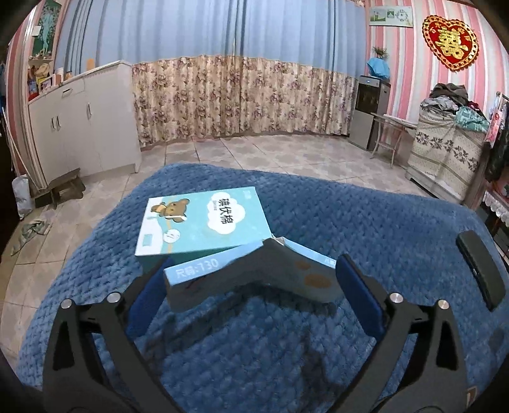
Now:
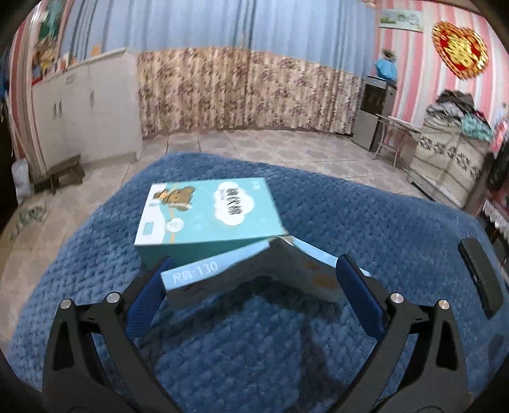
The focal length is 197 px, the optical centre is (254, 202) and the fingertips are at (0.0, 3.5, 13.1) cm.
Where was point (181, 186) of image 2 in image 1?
[176, 198]
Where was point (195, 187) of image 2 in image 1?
[189, 199]
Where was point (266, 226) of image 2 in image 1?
[257, 233]
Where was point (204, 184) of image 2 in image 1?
[198, 195]
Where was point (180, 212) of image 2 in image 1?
[176, 223]
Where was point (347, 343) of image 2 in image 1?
[341, 342]
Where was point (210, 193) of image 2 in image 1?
[204, 204]
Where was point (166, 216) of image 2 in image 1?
[163, 228]
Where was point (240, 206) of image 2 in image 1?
[232, 215]
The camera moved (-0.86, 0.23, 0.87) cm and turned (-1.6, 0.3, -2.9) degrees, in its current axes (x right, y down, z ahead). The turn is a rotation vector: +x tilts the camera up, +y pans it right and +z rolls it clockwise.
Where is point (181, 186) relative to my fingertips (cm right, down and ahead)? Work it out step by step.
In image 1: (176, 198)
Lens distortion: small
Without the rotation = (176, 198) rotated by (1.6, -0.3, 2.9) degrees = (175, 188)
Shift in x = 175 − 181 = -6 px, too small to triangulate
Depth by eye ≈ 16.7 cm
Right of the camera ≈ -6.5 cm
Down from the camera ≈ -1.5 cm
Offset = (right, down, depth) − fingertips = (-6.5, -1.5, 16.7) − (0.0, 3.5, 13.1) = (-6.5, -5.0, 3.6) cm
If I closed now, would that point be between the fingertips? no
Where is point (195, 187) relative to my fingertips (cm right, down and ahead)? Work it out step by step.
In image 1: (189, 199)
Lens distortion: small
Without the rotation = (189, 199) rotated by (1.6, -0.3, 2.9) degrees = (188, 190)
Shift in x = 188 − 195 = -7 px, too small to triangulate
Depth by eye ≈ 16.7 cm
Right of the camera ≈ -5.2 cm
Down from the camera ≈ -1.3 cm
Offset = (right, down, depth) − fingertips = (-5.2, -1.3, 16.7) − (0.0, 3.5, 13.1) = (-5.2, -4.8, 3.6) cm
If I closed now, would that point be between the fingertips? no
